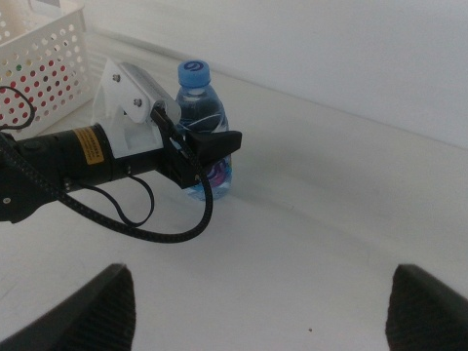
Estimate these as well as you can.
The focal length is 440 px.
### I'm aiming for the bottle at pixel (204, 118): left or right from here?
left

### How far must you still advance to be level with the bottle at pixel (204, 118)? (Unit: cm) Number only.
33.6

